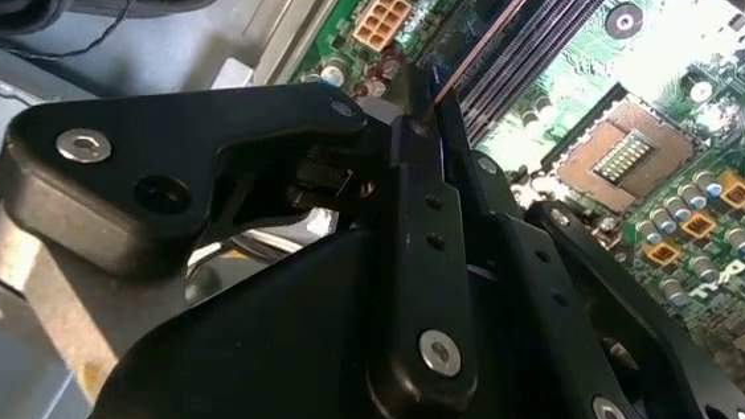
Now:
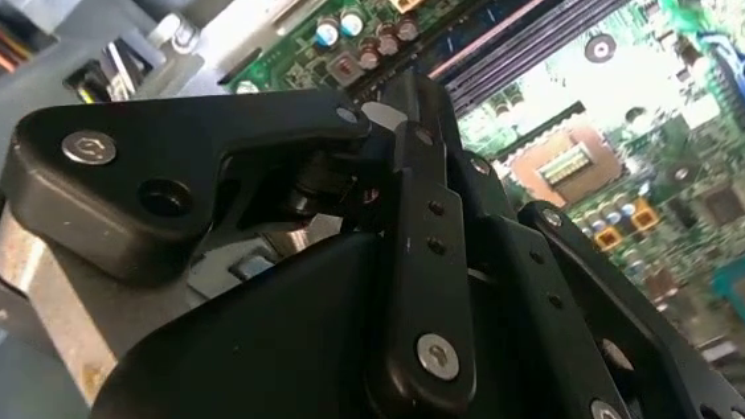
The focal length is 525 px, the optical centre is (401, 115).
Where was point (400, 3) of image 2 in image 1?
[373, 41]
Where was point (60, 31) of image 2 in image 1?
hidden
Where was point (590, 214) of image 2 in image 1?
[670, 202]
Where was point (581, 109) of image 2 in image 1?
[622, 92]
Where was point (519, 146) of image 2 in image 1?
[561, 150]
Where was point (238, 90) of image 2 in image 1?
hidden
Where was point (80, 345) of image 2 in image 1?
on the gripper
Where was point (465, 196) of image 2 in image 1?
on the gripper
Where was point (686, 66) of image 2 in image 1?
[738, 11]
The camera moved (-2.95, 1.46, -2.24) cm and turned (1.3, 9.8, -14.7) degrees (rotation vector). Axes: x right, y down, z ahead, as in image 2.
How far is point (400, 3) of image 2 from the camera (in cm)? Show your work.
In image 1: (373, 41)
Lens distortion: small
Corrected for the turn = (373, 41) rotated by (-1.3, -9.8, 14.7) degrees = (301, 35)
Disparity in x = 301 - 400 = -99 px
Pixels from centre = 301 - 401 = -100 px
Depth = (focal length * move right - pixels from centre * move ahead) / disparity = (525 * (-2.95) - (-100) * (-2.24)) / (-99) = (-1548.75 - 224) / (-99) = -1772.75 / (-99) = 17.9 cm
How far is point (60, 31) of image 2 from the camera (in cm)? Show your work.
In image 1: hidden, so can't triangulate
Depth: about 15.7 cm
